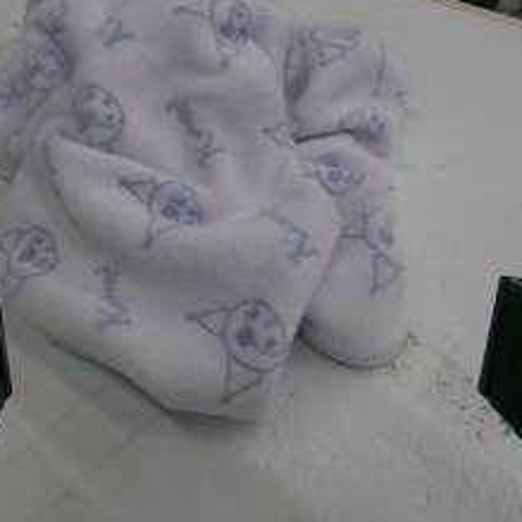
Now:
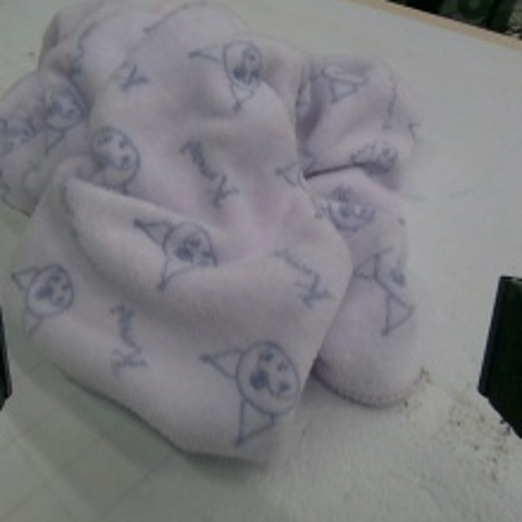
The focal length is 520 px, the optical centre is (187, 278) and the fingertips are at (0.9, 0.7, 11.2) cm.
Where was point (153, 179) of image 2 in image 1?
[138, 138]
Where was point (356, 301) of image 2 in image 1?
[344, 260]
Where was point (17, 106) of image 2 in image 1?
[0, 70]
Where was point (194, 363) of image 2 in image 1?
[179, 321]
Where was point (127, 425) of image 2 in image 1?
[112, 386]
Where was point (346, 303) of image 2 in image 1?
[334, 263]
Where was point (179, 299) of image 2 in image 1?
[165, 256]
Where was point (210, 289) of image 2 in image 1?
[197, 246]
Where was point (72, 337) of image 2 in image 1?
[56, 297]
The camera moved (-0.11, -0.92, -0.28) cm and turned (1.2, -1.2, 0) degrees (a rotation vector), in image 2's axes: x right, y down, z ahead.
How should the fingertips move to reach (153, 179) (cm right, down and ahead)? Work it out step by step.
In image 1: (138, 138)
Lens distortion: small
Without the rotation = (138, 138) rotated by (-1.2, 1.2, 0) degrees = (149, 150)
Parallax in y = 150 - 179 = -29 px
Pixels from centre = 150 - 278 = -128 px
Depth = (focal length * move down - pixels from centre * move ahead) / parallax = (520 * (-0.92) - (-128) * (-0.28)) / (-29) = (-478.4 - 35.84) / (-29) = -514.24 / (-29) = 17.7 cm
Right of the camera = (x - centre x) * depth / focal length = (153 - 187) * 17.7 / 520 = -1.2 cm
Down from the camera = (y - centre y) * depth / focal length = (179 - 278) * 17.7 / 520 = -3.4 cm
Offset = (right, down, depth) - fingertips = (-1.2, -3.4, 17.7) - (0.9, 0.7, 11.2) = (-2.1, -4.1, 6.5) cm
Between the fingers? no
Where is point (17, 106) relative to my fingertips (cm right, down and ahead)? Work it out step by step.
In image 1: (0, 70)
Lens distortion: small
Without the rotation = (0, 70) rotated by (-1.2, 1.2, 0) degrees = (14, 84)
Parallax in y = 84 - 106 = -22 px
Pixels from centre = 84 - 278 = -194 px
Depth = (focal length * move down - pixels from centre * move ahead) / parallax = (520 * (-0.92) - (-194) * (-0.28)) / (-22) = (-478.4 - 54.32) / (-22) = -532.72 / (-22) = 24.2 cm
Right of the camera = (x - centre x) * depth / focal length = (17 - 187) * 24.2 / 520 = -7.9 cm
Down from the camera = (y - centre y) * depth / focal length = (106 - 278) * 24.2 / 520 = -8.0 cm
Offset = (right, down, depth) - fingertips = (-7.9, -8.0, 24.2) - (0.9, 0.7, 11.2) = (-8.8, -8.7, 13.0) cm
Between the fingers? no
